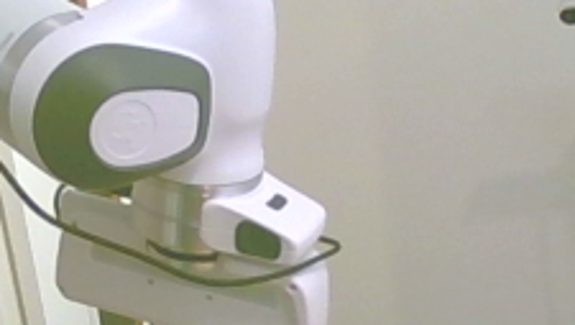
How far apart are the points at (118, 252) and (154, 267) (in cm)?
2.8
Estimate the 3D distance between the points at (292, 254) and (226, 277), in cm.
6.4
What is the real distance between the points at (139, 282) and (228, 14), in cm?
20.8
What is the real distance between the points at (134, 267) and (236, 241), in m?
0.09
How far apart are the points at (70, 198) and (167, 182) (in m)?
0.11
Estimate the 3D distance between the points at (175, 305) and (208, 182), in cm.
11.0
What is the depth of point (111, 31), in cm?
55.5
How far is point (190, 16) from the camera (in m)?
0.58
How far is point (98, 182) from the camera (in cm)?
57.3
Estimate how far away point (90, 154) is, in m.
0.55
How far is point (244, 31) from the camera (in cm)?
59.7
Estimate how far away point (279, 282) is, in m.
0.67
